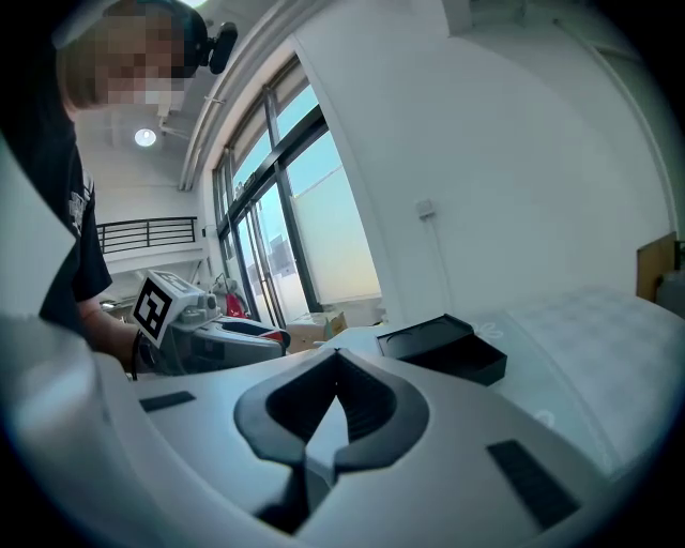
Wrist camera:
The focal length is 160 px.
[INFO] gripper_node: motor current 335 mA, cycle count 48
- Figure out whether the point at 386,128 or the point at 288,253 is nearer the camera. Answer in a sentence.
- For the point at 288,253 versus the point at 386,128, closer to the camera is the point at 386,128.
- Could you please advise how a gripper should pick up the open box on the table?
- Grip one side wall gently and lift slowly.
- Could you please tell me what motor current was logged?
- 335 mA
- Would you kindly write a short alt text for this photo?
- A fisheye view over a gripper shows an open box on a covered table, with a person and tall windows to the left.
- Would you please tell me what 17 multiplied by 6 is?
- It is 102.
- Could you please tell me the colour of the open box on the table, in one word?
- Black
